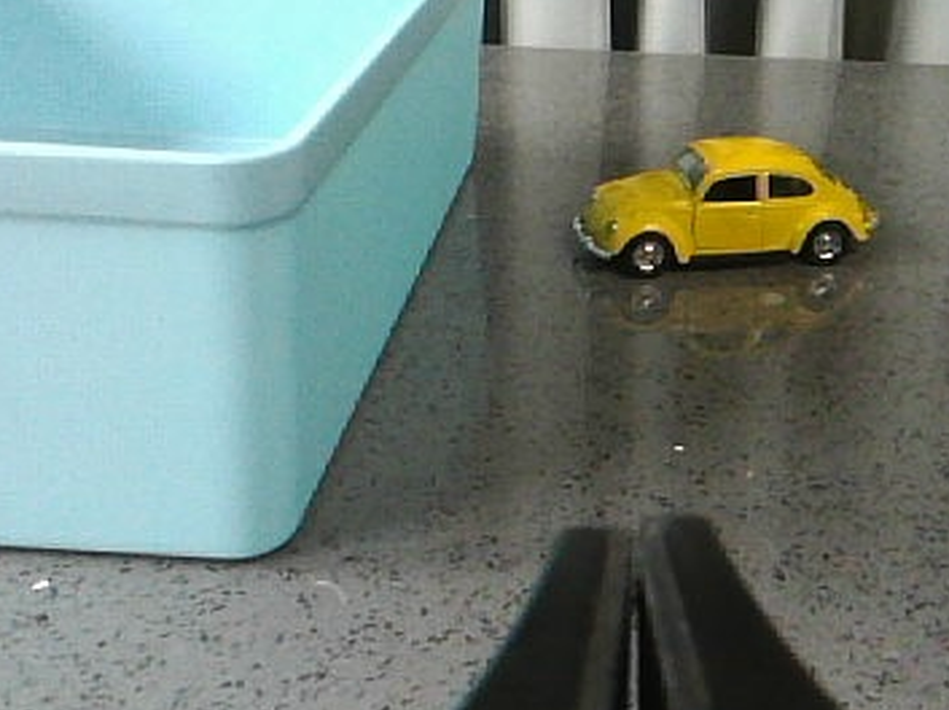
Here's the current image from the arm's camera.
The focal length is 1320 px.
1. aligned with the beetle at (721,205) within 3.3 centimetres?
No
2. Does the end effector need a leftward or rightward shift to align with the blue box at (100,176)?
Looks like left.
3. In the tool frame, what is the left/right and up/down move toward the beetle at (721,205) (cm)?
The gripper should go 2.6 centimetres to the right and 6.7 centimetres down.
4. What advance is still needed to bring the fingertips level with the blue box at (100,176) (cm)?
15.6 centimetres along the approach axis.
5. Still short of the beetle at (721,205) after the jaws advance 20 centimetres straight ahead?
Yes
